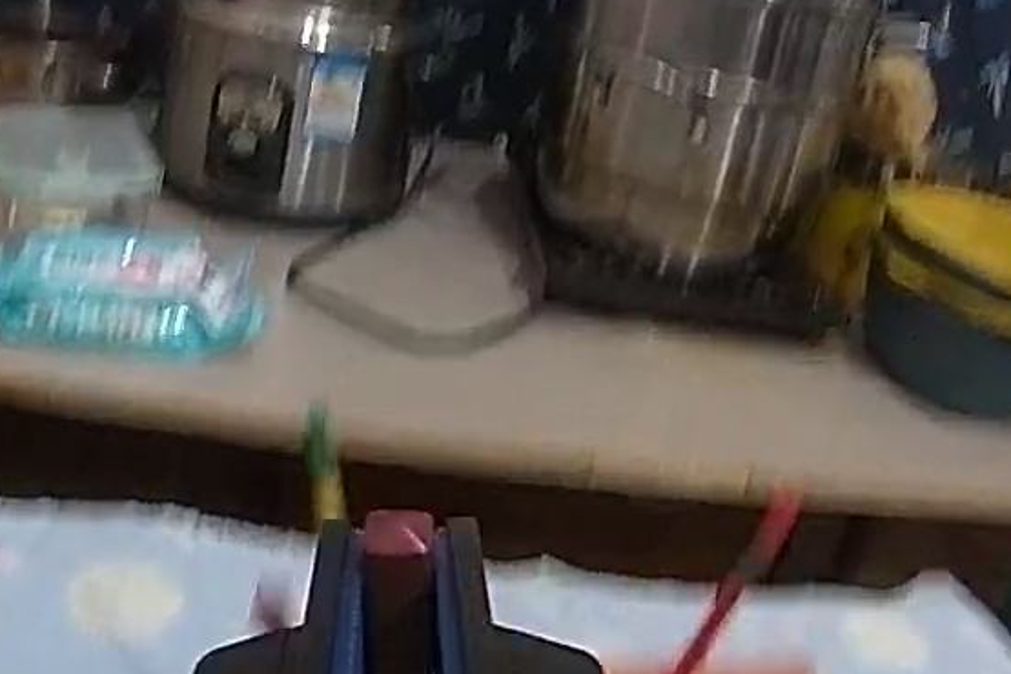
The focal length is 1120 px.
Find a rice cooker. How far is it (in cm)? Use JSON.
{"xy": [288, 99], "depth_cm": 94.7}
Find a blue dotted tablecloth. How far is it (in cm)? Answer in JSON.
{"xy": [33, 627], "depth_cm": 50.8}
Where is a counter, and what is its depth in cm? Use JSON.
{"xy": [580, 390], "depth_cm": 82.1}
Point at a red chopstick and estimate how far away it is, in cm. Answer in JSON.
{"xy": [735, 591], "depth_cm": 36.0}
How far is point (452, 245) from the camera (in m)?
1.052
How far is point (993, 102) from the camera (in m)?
1.135
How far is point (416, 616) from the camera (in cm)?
11.7
